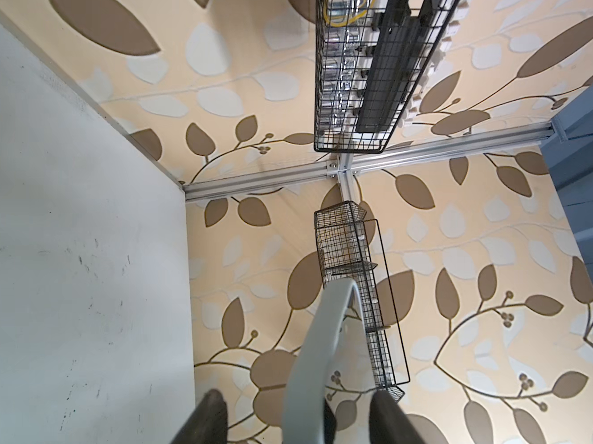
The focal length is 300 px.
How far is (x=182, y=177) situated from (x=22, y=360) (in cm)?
51.5

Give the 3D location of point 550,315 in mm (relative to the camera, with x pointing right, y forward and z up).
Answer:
(586, 668, -203)

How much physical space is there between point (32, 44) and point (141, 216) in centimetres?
25.1

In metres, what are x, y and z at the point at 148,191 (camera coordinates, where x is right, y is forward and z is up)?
(-0.277, 0.565, 0.053)

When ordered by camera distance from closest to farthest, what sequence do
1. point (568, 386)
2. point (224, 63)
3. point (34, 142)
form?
point (34, 142)
point (224, 63)
point (568, 386)

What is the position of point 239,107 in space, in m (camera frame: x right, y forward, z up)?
(-0.103, 0.551, 0.192)

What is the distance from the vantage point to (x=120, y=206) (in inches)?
18.55

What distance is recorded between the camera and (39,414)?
0.281m

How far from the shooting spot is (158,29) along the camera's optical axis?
15.61 inches

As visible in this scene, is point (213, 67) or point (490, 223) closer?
point (213, 67)

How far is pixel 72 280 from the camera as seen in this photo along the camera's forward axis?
0.351 metres

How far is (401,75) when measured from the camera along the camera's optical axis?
285 mm

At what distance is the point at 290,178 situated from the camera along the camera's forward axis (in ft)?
2.585

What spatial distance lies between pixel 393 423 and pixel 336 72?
0.878 ft

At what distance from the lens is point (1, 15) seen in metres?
0.340

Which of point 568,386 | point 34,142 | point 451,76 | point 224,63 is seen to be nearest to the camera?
point 34,142

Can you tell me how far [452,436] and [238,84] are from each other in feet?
2.555

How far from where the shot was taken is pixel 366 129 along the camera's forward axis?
13.70 inches

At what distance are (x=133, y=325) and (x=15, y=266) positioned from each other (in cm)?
19.8

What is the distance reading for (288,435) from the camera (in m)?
0.076

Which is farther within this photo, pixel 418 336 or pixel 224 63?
pixel 418 336

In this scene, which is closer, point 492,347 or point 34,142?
point 34,142

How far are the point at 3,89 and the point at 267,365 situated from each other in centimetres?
62.1
